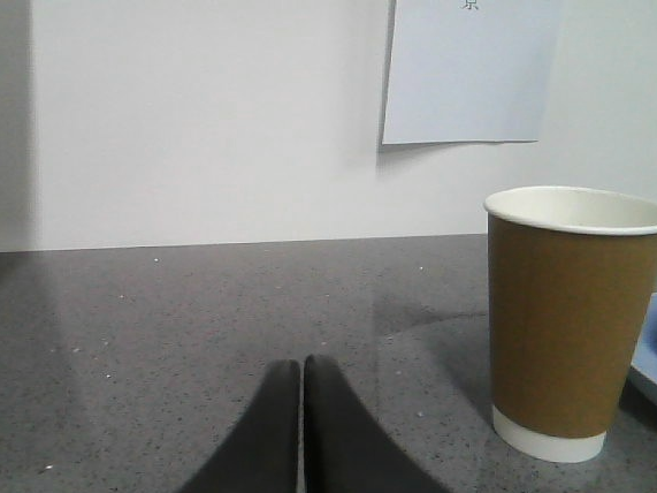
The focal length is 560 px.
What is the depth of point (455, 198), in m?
0.697
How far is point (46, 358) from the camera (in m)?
0.407
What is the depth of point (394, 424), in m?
0.327
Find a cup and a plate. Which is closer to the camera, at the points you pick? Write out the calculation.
Cup: at (575, 253), depth ≈ 25.6 cm
Plate: at (647, 371), depth ≈ 35.2 cm
Comparison: 25.6 < 35.2
Closer: cup
